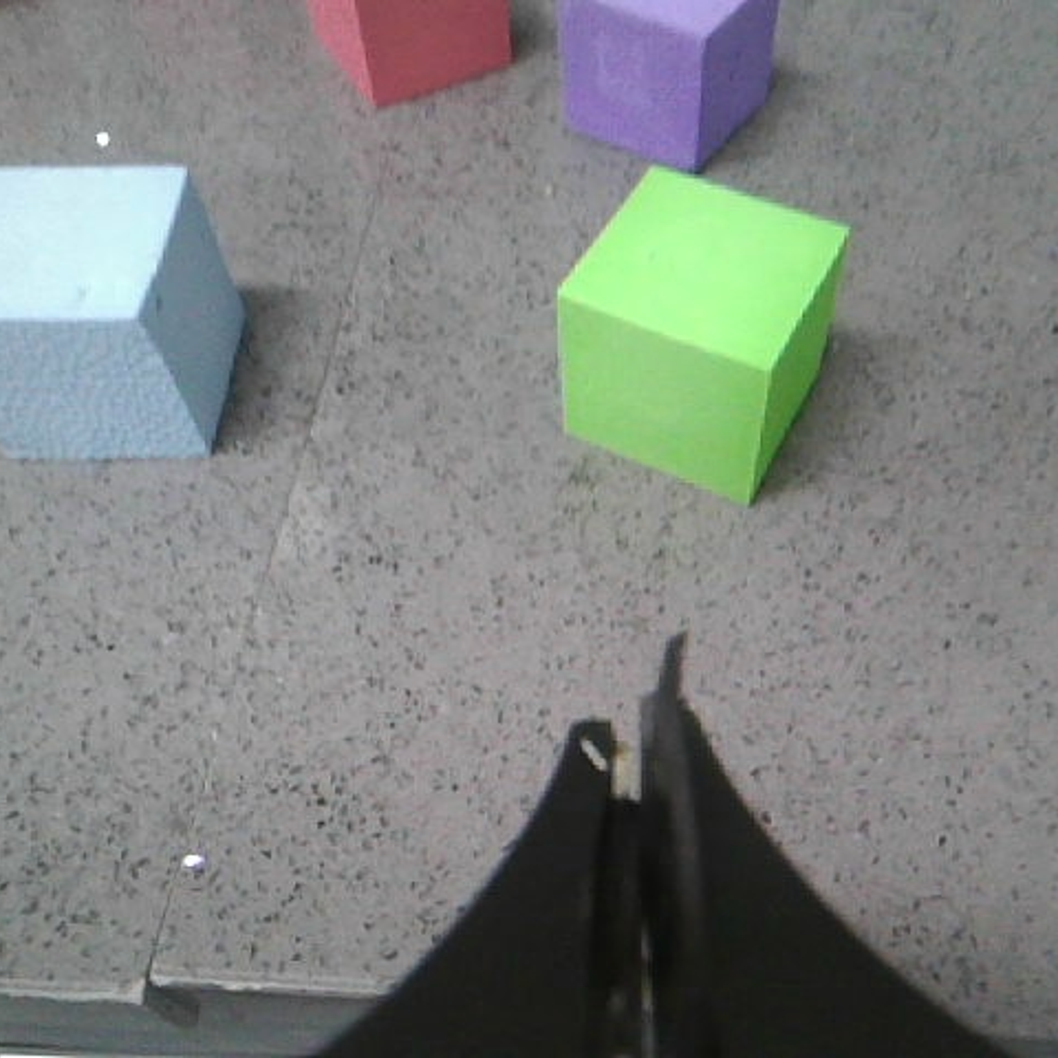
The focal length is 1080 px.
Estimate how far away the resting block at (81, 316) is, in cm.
31.0
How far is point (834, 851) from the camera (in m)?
0.26
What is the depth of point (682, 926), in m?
0.08
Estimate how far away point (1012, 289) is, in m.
0.37
